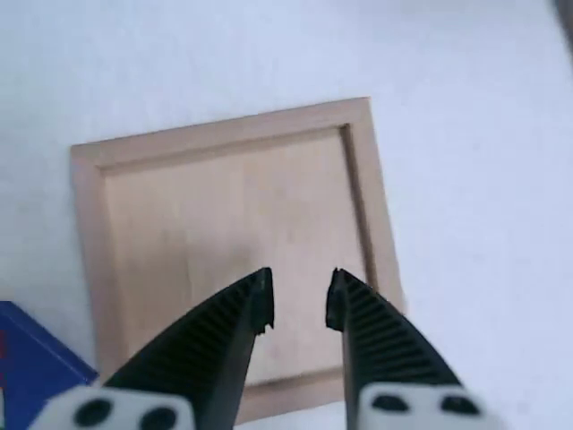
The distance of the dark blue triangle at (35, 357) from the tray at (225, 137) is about 5 inches.
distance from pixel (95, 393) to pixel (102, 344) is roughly 5 inches
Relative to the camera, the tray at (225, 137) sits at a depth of 7 inches.
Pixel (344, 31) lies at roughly 8 inches from the camera.
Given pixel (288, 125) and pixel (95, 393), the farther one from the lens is pixel (288, 125).
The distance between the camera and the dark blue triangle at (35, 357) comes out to 7 inches.
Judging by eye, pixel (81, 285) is 7 inches from the camera.
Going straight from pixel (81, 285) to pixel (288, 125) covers 5 inches.
